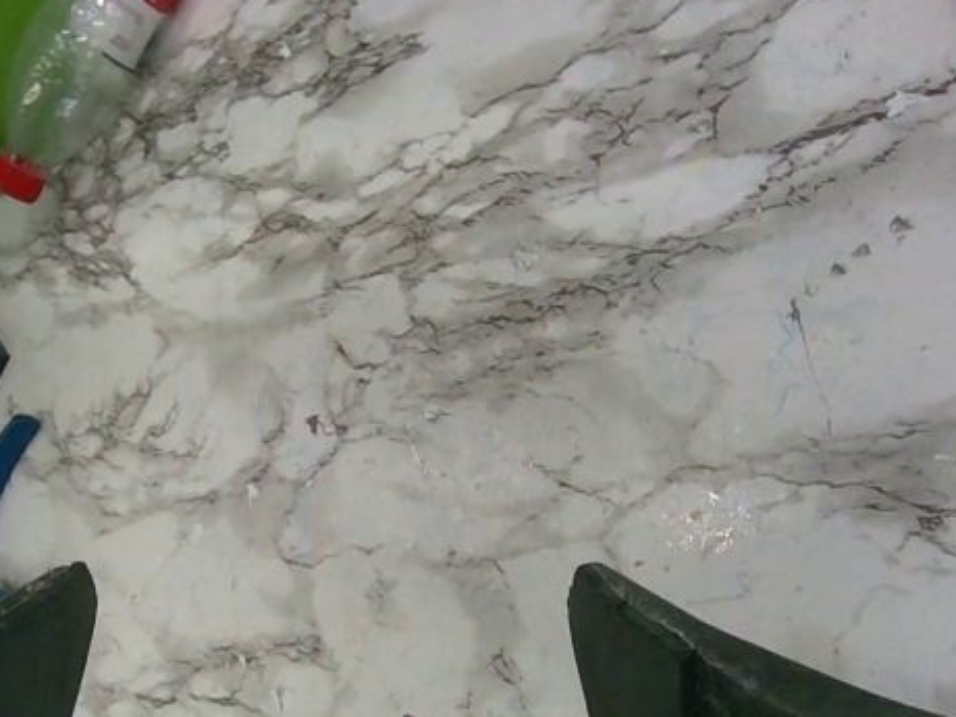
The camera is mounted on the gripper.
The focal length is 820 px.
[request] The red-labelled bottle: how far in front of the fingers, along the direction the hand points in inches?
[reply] 15.5
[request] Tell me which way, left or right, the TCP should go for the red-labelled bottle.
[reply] left
